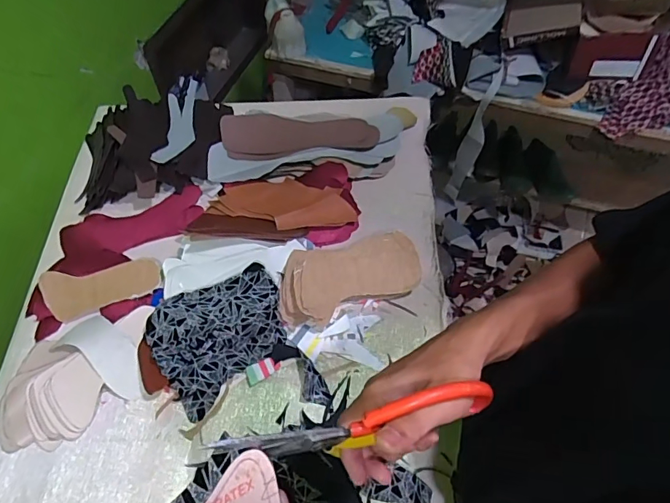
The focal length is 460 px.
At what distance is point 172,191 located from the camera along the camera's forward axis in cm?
73.3

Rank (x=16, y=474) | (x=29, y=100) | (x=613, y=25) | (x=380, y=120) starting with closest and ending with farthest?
(x=16, y=474) → (x=380, y=120) → (x=29, y=100) → (x=613, y=25)

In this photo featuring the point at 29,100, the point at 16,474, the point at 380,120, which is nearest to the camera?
the point at 16,474

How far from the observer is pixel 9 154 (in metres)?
0.84

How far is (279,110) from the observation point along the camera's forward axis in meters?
0.83

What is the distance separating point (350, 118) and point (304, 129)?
80 millimetres

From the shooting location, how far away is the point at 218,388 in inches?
22.64

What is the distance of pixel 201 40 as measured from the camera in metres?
1.64

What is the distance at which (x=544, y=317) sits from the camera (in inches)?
15.08

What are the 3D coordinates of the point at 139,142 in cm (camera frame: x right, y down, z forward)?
(-30.6, -17.0, 70.1)

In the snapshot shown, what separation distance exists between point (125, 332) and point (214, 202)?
0.23m

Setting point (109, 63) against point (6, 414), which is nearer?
point (6, 414)

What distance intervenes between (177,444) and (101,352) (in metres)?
0.15

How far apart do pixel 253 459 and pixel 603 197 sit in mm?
1472

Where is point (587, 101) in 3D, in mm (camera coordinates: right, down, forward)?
(507, -304, 989)

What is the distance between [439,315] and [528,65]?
2.119 ft

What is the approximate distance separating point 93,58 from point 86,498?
0.93 meters

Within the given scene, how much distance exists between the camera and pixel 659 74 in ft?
3.18

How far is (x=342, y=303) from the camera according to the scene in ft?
2.10

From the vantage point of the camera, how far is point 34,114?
871 mm

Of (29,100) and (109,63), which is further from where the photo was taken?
(109,63)

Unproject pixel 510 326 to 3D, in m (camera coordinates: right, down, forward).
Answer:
(0.133, 0.058, 0.370)

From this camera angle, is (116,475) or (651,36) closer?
(116,475)
